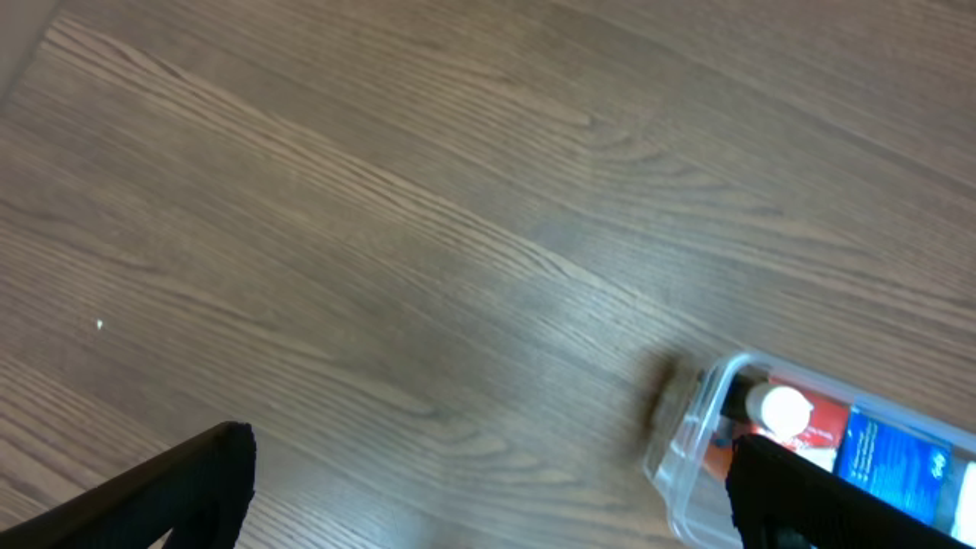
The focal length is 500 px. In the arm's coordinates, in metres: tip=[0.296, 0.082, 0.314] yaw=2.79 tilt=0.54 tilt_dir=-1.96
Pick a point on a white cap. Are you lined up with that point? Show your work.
White cap: pixel (778, 406)
Where the gripper would land: (477, 348)
Error right in the picture ≈ 0.187 m
Error up in the picture ≈ -0.027 m
Picture right, in the arm's axes = (cos(yaw), sin(yaw)) = (cos(2.79), sin(2.79)) = (-0.939, 0.344)
Picture up, in the arm's axes = (-sin(yaw), cos(yaw)) = (-0.344, -0.939)
Move = error right * picture right + error up * picture up = 0.187 * (-0.939, 0.344) + (-0.027) * (-0.344, -0.939) = (-0.166, 0.090) m
New position = tip + move = (0.296, 0.082) + (-0.166, 0.090) = (0.130, 0.172) m
Length of the move = sqrt((-0.166)^2 + 0.090^2) = 0.189 m
Lined up (within 0.02 m)? 0.189 >= 0.02, so no
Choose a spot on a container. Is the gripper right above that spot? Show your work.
Container: pixel (682, 488)
Where the gripper would land: (477, 348)
Error right in the picture ≈ 0.134 m
Error up in the picture ≈ -0.084 m
Picture right, in the arm's axes = (cos(yaw), sin(yaw)) = (cos(2.79), sin(2.79)) = (-0.939, 0.344)
Picture up, in the arm's axes = (-sin(yaw), cos(yaw)) = (-0.344, -0.939)
Move = error right * picture right + error up * picture up = 0.134 * (-0.939, 0.344) + (-0.084) * (-0.344, -0.939) = (-0.097, 0.125) m
New position = tip + move = (0.296, 0.082) + (-0.097, 0.125) = (0.199, 0.207) m
Length of the move = sqrt((-0.097)^2 + 0.125^2) = 0.158 m
Lined up (within 0.02 m)? 0.158 >= 0.02, so no
